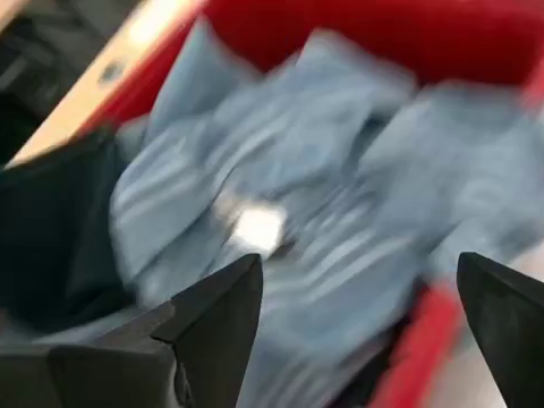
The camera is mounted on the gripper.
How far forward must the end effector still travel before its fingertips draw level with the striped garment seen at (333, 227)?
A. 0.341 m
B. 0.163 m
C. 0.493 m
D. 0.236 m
B.
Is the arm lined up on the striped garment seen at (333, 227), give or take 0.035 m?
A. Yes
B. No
B.
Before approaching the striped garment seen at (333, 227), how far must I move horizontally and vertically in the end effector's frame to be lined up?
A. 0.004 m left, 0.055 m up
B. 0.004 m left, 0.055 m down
B.
